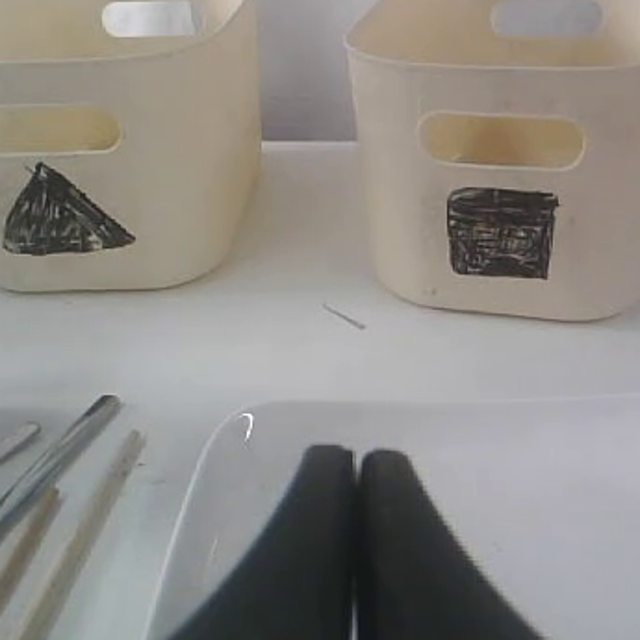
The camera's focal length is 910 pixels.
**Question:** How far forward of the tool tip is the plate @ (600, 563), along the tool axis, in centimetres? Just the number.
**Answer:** 19.4

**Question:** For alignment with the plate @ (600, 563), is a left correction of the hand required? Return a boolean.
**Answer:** false

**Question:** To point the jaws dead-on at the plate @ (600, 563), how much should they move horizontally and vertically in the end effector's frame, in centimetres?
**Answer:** right: 9.8, down: 16.4

